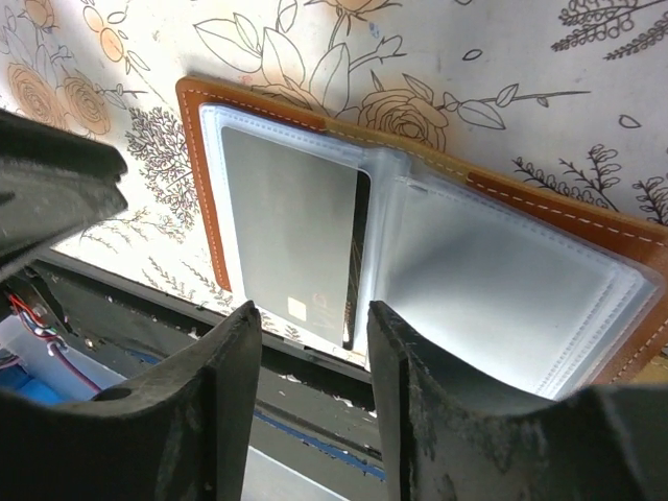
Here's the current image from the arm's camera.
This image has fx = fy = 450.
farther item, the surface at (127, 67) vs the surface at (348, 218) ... The surface at (127, 67)
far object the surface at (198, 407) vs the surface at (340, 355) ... The surface at (340, 355)
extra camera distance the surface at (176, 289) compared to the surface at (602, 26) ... 16.7 cm
